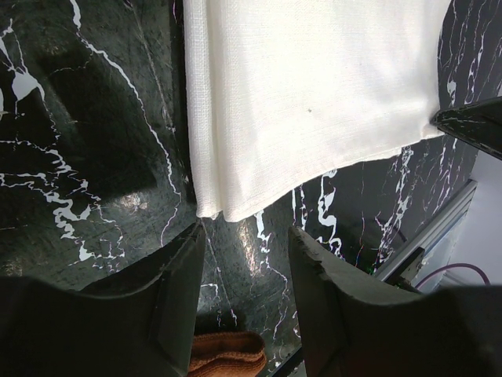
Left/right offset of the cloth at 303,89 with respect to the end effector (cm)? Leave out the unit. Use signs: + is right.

3.4

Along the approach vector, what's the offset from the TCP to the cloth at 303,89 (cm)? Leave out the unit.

9.4

